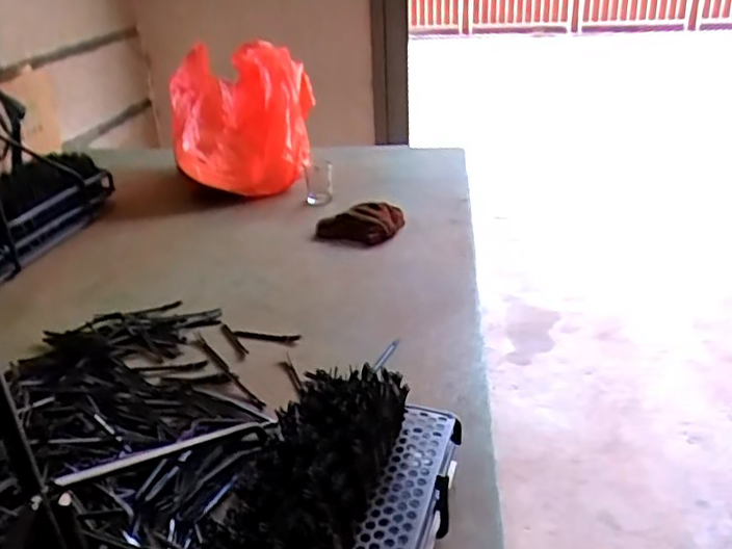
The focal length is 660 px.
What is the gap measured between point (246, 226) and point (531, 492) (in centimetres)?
75.9

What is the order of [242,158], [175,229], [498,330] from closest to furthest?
1. [175,229]
2. [242,158]
3. [498,330]

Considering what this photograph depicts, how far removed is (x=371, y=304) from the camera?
2.942 ft

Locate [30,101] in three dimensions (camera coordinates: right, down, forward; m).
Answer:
(-0.618, -0.319, 1.224)

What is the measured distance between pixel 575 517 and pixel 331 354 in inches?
28.33

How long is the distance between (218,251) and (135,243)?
153mm

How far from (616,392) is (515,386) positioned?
0.240 metres

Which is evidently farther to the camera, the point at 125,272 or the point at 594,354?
the point at 594,354

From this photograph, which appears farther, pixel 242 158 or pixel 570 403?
pixel 570 403

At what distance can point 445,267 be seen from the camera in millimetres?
952

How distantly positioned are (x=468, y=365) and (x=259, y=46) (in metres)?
0.785

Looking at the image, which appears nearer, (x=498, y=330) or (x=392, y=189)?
(x=392, y=189)

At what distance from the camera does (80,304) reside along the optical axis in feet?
3.043

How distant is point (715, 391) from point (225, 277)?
1.245 metres

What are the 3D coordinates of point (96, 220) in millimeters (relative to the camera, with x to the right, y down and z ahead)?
(-467, -93, 1150)

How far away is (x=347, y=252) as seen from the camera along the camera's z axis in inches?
40.07

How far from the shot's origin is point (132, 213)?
121.4 cm

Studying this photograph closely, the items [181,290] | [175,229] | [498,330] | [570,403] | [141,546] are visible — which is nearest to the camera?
[141,546]

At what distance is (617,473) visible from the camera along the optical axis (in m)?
1.338

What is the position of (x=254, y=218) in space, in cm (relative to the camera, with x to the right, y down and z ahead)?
(-18.8, -9.4, 111.8)

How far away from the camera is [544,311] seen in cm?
182.5

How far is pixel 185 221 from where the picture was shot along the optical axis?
1.125 m

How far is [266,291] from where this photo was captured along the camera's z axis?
914mm
